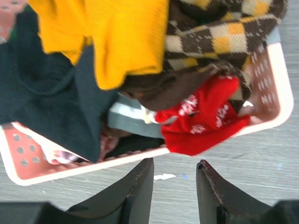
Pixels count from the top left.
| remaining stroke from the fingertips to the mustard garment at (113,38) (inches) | 3.1 |
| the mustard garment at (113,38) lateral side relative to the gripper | left |
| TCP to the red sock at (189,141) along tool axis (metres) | 0.042 |
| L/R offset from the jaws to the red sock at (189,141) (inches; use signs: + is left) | -0.5 |
